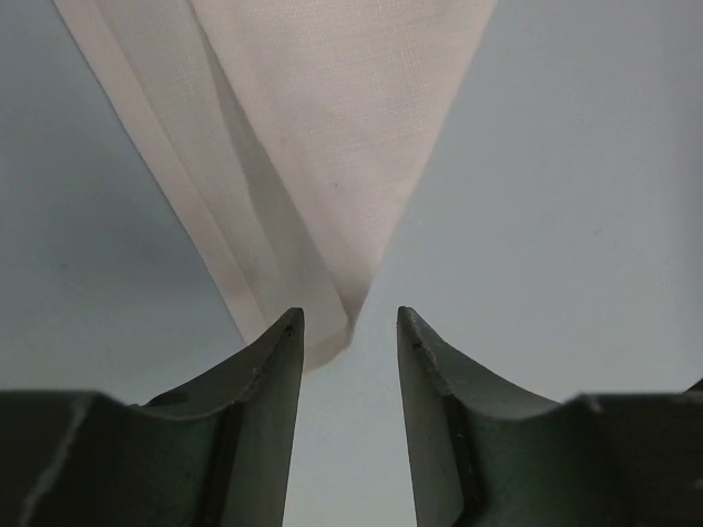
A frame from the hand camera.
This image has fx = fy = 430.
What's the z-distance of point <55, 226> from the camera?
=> 13.1 cm
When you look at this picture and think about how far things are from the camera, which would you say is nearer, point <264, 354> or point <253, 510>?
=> point <253, 510>
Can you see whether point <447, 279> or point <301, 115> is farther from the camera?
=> point <447, 279>
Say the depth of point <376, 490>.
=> 21.1 cm
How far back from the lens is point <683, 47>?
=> 22.3 cm
